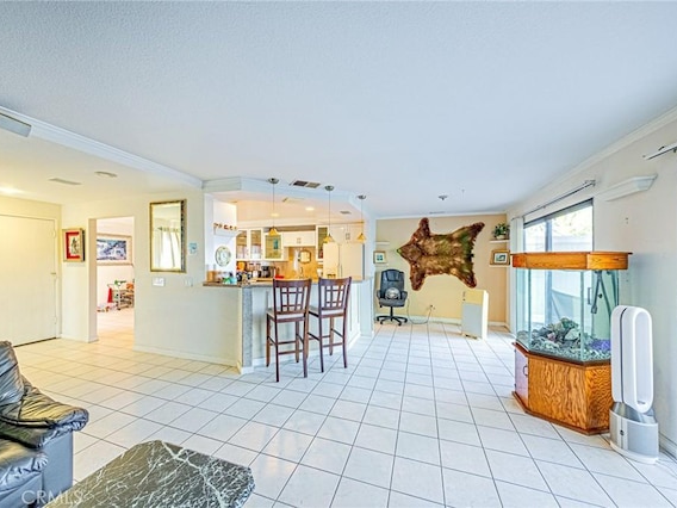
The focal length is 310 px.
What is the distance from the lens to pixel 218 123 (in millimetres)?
2213

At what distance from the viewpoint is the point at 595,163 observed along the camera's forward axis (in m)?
3.12

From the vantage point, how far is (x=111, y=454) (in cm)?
207

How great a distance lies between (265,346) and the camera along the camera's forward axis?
3.88 metres

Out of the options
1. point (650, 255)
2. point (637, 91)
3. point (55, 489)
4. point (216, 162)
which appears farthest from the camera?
point (216, 162)

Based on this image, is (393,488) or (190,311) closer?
(393,488)

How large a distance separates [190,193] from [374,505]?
384cm

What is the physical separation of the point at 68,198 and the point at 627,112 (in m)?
6.49

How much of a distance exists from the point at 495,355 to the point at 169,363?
4451mm

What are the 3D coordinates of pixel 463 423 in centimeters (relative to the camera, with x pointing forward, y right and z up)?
(261, 103, -141)

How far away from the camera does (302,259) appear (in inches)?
296

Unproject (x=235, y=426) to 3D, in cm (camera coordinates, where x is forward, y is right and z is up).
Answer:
(245, -85, -140)

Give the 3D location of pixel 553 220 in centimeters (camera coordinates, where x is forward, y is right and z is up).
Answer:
(440, 295, 47)

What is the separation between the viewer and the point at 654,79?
1.80 meters

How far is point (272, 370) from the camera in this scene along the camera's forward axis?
12.1 feet

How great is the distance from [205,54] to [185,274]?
10.5 feet

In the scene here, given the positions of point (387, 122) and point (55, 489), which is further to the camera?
point (387, 122)

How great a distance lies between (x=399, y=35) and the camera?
1.37m

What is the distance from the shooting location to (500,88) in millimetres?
1832

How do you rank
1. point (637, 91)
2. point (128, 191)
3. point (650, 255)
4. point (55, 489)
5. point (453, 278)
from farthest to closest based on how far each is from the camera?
point (453, 278) > point (128, 191) > point (650, 255) > point (637, 91) > point (55, 489)

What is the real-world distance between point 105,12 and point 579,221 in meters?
4.50

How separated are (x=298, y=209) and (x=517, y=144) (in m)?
3.66

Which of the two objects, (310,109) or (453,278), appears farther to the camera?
(453,278)
